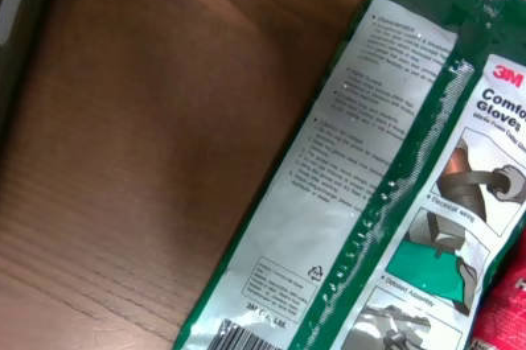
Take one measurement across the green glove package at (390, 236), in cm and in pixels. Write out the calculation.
Physical span ≈ 12.5 cm
Edges: (274, 172), (484, 287)
Apparent span = sqrt((484 - 274)^2 + (287 - 172)^2) = 239 px
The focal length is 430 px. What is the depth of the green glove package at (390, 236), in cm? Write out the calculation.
Depth = focal length * physical span / apparent span = 430 * 12.5 / 239 = 22.5 cm
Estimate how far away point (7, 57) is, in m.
0.196
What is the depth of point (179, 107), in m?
0.234
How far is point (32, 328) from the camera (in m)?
0.231
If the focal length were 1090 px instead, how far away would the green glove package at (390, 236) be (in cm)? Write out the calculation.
Depth = focal length * physical span / apparent span = 1090 * 12.5 / 239 = 57.0 cm
